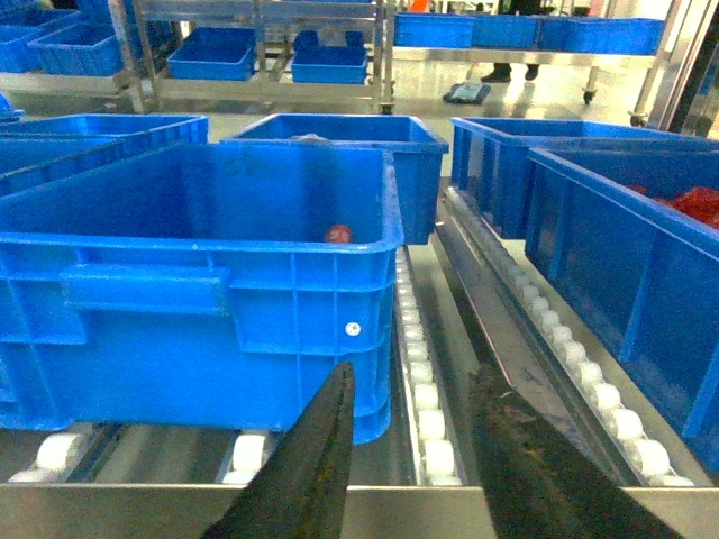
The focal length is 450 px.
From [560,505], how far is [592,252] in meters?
0.515

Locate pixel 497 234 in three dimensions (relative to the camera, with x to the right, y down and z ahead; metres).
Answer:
(0.226, -0.081, 0.779)

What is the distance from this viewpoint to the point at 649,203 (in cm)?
39.8

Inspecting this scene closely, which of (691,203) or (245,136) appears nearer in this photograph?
(691,203)

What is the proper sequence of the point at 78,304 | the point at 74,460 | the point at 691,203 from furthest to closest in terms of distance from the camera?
1. the point at 691,203
2. the point at 74,460
3. the point at 78,304

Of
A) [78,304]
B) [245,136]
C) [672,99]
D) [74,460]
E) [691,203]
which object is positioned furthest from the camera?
[672,99]

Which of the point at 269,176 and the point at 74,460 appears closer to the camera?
the point at 74,460

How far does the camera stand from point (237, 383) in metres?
0.325

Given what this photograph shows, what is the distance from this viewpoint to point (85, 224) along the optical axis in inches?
17.84

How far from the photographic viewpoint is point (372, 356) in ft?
1.029

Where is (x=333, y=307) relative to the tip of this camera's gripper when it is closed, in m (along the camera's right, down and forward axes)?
(-0.031, -0.006, 0.190)

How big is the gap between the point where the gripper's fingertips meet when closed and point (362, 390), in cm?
23.3

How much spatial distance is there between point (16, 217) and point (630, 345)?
1.851 feet

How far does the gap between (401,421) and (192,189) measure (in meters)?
0.473

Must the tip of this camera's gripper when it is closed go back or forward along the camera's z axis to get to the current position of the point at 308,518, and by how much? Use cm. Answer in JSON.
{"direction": "back", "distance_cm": 4.0}

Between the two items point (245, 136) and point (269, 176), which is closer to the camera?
point (269, 176)

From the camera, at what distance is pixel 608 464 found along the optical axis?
358mm

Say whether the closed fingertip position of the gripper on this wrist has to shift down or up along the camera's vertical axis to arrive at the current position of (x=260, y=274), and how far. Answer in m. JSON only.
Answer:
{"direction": "up", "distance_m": 0.027}

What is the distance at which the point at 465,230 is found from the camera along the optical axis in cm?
91.5

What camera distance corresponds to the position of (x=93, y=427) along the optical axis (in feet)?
1.212

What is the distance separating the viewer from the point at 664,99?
93.2 cm

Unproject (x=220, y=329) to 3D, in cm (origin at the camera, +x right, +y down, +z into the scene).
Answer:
(-9.7, 3.2, 30.1)

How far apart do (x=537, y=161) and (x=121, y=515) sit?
2.045 feet

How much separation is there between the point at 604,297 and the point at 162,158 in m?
0.580

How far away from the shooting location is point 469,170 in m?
1.004

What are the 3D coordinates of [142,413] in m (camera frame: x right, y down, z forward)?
(-0.172, 0.102, 0.345)

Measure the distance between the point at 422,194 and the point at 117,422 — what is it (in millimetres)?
532
